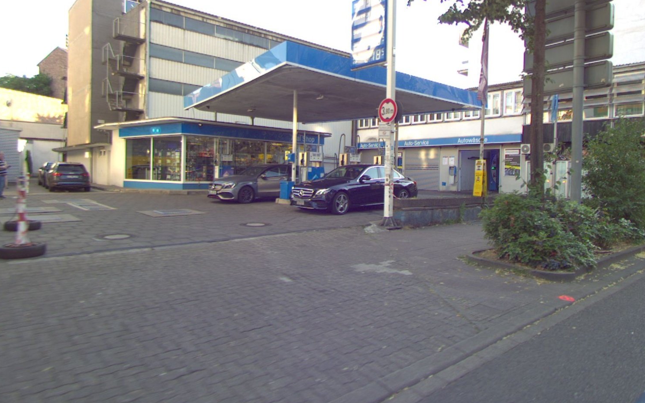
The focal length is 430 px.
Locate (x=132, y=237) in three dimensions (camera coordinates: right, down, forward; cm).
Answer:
(-360, 65, 811)

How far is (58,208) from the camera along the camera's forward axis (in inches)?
485

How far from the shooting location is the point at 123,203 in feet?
48.0

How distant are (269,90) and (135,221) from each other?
780cm

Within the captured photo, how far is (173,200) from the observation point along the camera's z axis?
52.6ft

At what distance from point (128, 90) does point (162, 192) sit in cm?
1117

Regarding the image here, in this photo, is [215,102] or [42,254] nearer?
[42,254]

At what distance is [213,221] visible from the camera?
34.4 ft

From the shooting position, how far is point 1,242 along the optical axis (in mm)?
7222

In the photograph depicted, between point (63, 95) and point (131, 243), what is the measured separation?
1405 inches

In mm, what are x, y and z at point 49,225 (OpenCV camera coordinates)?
(-5953, 502, 9320)

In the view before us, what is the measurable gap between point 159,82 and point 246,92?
12531 mm

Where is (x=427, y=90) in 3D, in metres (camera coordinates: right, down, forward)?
(3.94, -4.01, 15.97)

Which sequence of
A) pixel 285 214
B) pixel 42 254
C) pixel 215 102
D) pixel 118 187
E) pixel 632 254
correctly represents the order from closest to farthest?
pixel 42 254 → pixel 632 254 → pixel 285 214 → pixel 215 102 → pixel 118 187

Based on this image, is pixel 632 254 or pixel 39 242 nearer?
pixel 39 242

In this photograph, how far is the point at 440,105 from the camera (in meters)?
19.1

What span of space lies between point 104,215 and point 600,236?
11.5 meters

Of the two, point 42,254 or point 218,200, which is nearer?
point 42,254

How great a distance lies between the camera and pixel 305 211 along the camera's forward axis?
1297cm

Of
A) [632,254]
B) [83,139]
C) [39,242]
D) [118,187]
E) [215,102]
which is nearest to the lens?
[39,242]

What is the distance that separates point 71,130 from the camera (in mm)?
32973

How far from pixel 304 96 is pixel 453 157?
1762cm

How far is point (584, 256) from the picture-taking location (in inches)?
273
